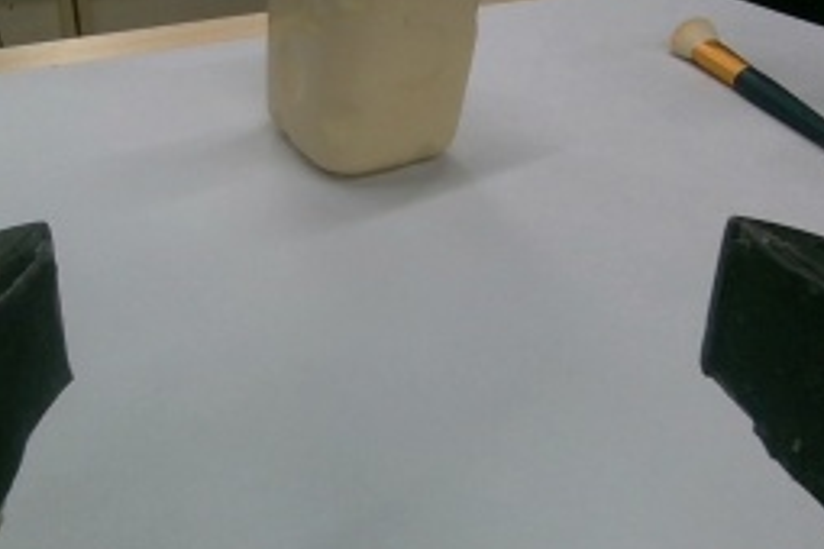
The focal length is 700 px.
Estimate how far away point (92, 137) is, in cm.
35.9
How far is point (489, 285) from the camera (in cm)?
27.9
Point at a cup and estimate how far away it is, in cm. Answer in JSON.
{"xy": [373, 37], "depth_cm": 29.4}
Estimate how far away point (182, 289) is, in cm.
26.7
